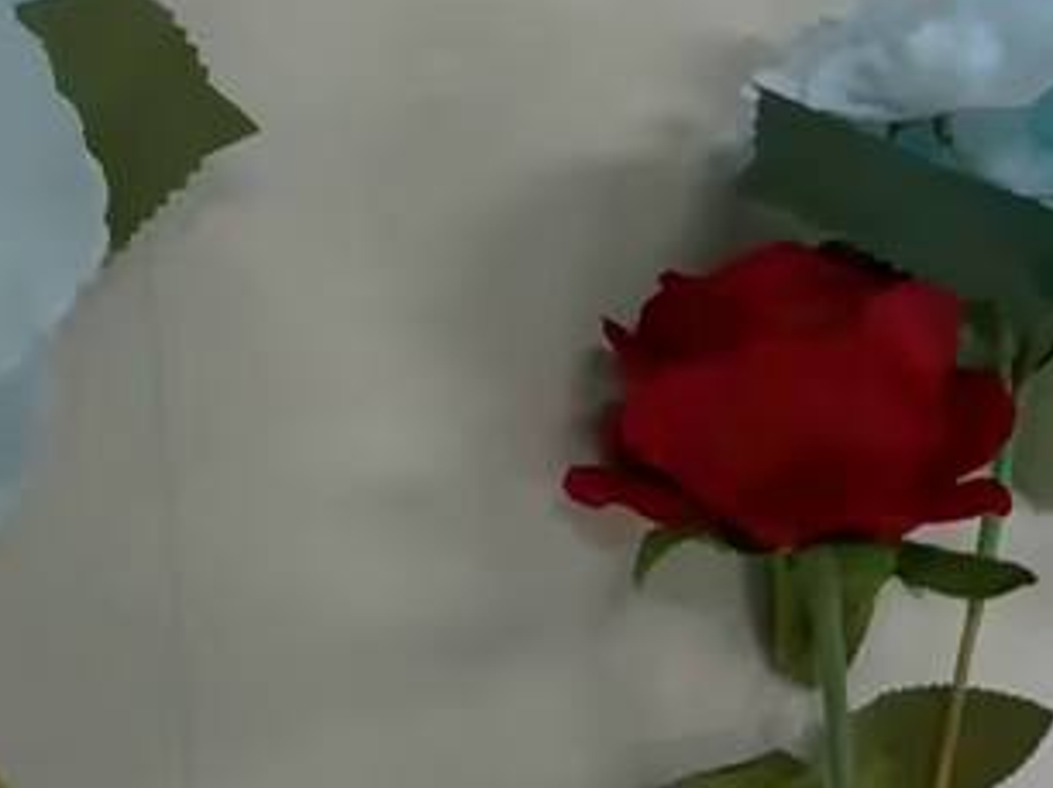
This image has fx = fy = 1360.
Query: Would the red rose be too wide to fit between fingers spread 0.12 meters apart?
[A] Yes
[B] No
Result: B
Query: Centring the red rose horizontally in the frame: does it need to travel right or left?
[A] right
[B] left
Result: B
